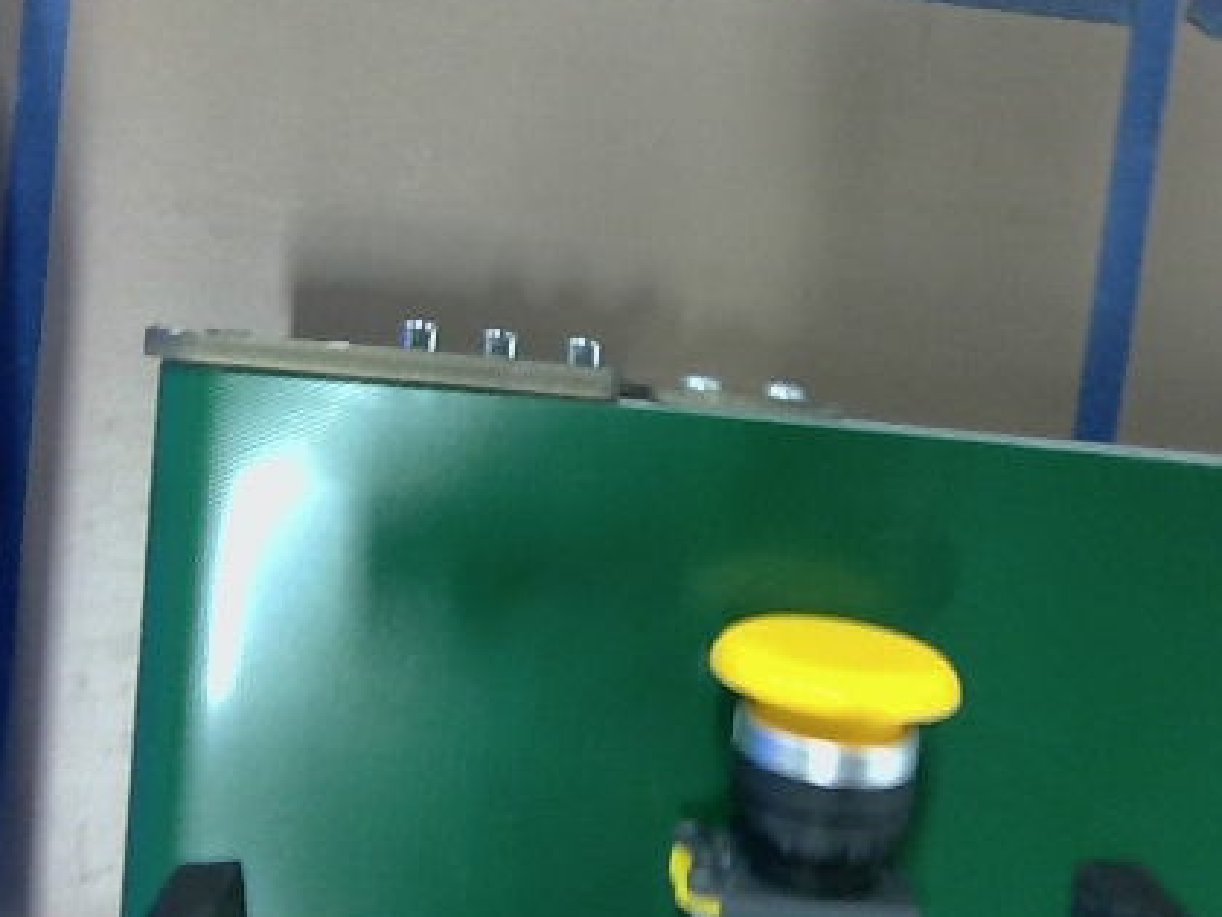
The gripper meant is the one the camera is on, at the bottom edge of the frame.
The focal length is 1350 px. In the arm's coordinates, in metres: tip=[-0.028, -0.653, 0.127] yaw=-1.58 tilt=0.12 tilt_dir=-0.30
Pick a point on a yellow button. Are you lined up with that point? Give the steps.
Yellow button: pixel (821, 676)
Where the gripper would land: (627, 733)
Gap right in the image ≈ 0.033 m
Gap up in the image ≈ 0.010 m
Image right, in the arm's axes = (cos(yaw), sin(yaw)) = (cos(-1.58), sin(-1.58)) = (-0.009, -1.000)
Image up, in the arm's axes = (-sin(yaw), cos(yaw)) = (1.000, -0.009)
Move = gap right × image right + gap up × image up = 0.033 × (-0.009, -1.000) + 0.010 × (1.000, -0.009) = (0.010, -0.033) m
Target = tip + move = (-0.028, -0.653) + (0.010, -0.033) = (-0.018, -0.686) m
Distance to move = √(0.010² + (-0.033)²) = 0.034 m
Lined up (within 0.02 m)? 0.034 ≥ 0.02, so no
